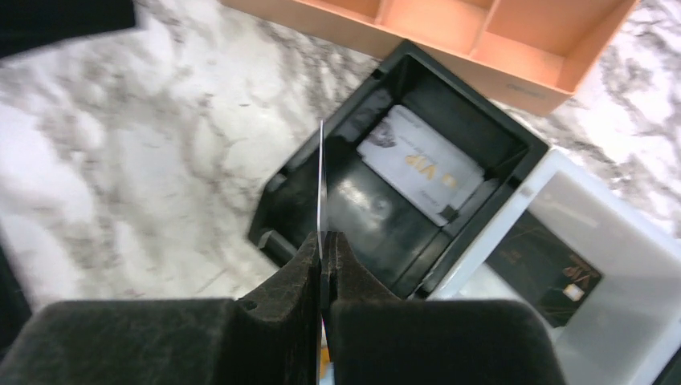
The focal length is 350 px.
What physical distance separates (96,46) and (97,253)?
20.1cm

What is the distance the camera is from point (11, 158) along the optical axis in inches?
12.54

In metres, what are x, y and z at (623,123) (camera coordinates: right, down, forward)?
(0.242, -0.062, 0.297)

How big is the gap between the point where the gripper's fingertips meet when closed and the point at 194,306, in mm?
116

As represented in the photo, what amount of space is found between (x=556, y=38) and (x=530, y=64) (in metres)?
0.027

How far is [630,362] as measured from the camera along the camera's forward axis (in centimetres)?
19.8

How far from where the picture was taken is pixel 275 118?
313 millimetres

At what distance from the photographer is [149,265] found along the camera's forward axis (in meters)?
0.294

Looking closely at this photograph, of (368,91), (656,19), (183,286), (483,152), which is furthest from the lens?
(656,19)

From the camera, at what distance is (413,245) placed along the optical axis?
0.285 m

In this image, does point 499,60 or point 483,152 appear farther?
point 499,60

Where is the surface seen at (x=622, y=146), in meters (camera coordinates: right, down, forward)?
(0.238, -0.041, 0.293)

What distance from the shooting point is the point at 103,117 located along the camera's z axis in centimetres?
32.2

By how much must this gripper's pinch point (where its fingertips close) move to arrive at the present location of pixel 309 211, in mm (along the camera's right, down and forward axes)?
(-22, -4, 145)

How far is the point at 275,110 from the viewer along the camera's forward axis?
1.031 feet

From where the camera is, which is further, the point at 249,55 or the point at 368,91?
the point at 249,55

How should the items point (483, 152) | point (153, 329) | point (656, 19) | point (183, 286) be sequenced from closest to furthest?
point (153, 329), point (483, 152), point (183, 286), point (656, 19)

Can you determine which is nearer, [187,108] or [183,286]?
[183,286]

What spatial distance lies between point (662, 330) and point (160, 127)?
39.5 centimetres

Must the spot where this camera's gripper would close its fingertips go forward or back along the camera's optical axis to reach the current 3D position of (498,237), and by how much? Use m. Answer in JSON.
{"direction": "forward", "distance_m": 0.059}

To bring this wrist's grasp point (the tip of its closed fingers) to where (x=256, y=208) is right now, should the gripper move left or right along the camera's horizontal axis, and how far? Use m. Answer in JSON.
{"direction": "left", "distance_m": 0.051}

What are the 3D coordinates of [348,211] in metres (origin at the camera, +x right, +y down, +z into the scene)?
(0.005, 0.014, 0.293)

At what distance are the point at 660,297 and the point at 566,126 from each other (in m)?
0.150

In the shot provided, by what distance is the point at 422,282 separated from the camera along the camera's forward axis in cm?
20.6

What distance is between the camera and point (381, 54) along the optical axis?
0.309 m

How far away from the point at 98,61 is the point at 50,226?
16.2 centimetres

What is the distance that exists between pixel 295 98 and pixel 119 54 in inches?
7.14
